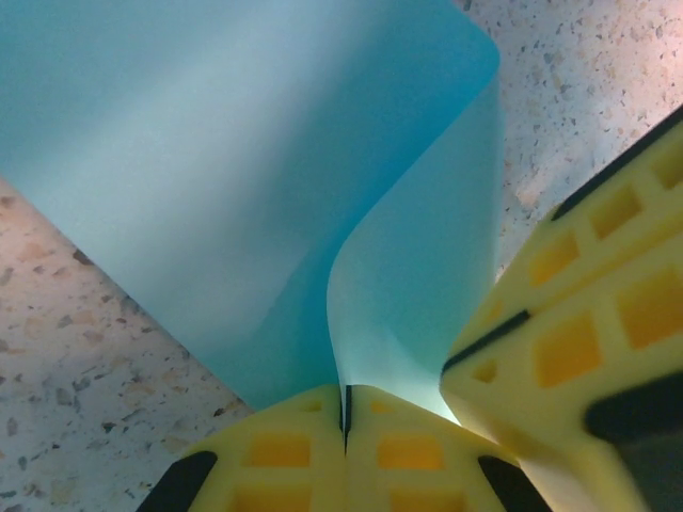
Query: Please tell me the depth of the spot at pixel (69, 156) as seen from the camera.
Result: 2.9 inches
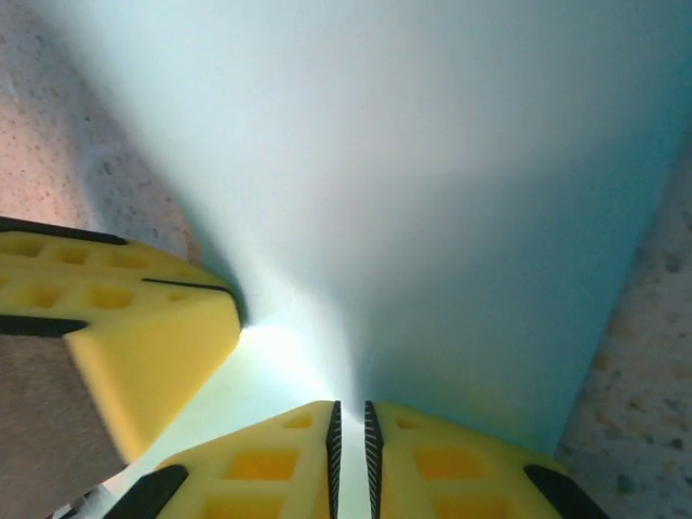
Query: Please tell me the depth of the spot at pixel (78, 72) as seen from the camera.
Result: 5.0 inches
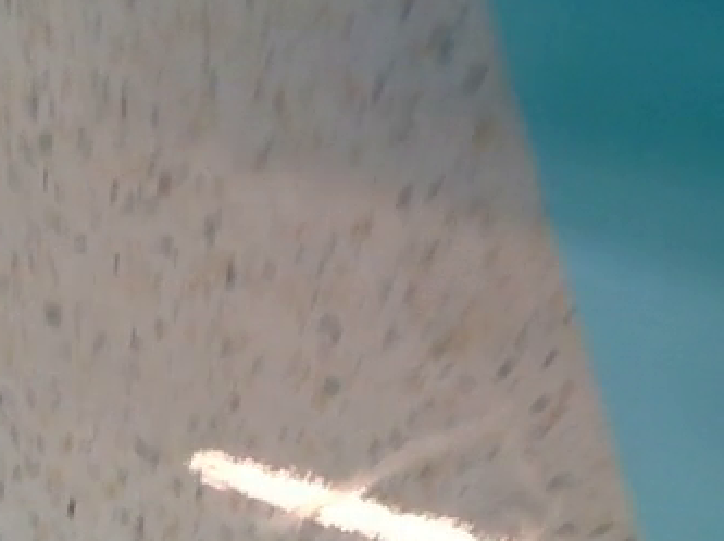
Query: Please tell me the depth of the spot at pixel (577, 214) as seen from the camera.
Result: 5.1 inches
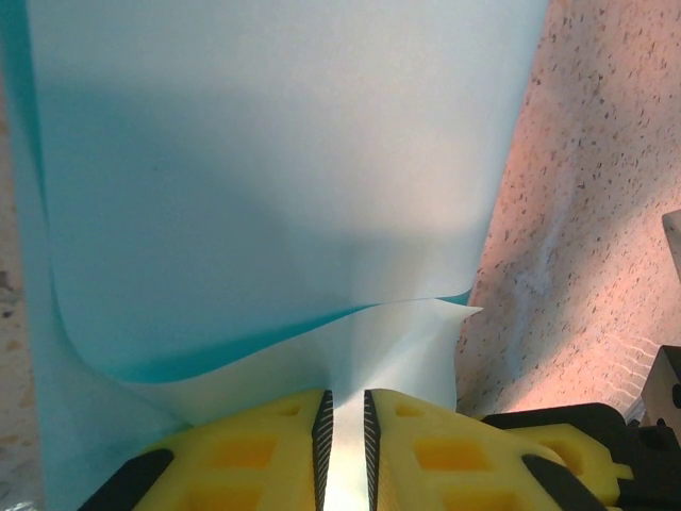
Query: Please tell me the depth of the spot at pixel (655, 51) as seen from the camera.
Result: 5.4 inches
